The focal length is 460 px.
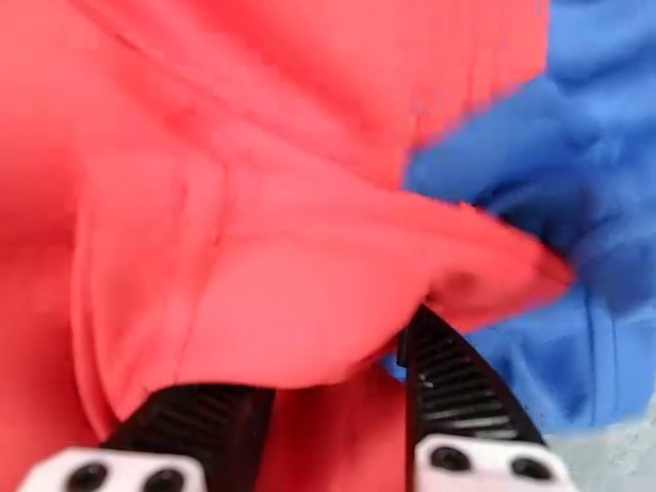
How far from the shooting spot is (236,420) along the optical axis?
0.086 metres

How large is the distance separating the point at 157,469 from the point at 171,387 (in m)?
0.023

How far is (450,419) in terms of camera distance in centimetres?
8.4

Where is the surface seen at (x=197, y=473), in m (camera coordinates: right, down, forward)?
(-0.018, 0.035, 0.071)

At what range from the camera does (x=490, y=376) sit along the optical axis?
9.5cm

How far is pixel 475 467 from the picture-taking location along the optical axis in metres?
0.072

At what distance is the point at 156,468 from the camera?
0.071 metres

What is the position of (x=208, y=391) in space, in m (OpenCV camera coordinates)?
(-0.022, 0.030, 0.094)

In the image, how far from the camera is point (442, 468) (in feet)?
0.238

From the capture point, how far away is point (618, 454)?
0.146 metres

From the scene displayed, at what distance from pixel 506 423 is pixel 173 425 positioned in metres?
0.059

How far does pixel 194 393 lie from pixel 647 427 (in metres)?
0.139

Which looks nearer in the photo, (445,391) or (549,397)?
(445,391)

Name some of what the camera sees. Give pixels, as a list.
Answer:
- blue shirt (575, 163)
- red shirt (226, 205)

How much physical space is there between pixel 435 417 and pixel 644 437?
10.5 centimetres

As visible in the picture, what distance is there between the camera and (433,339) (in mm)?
107
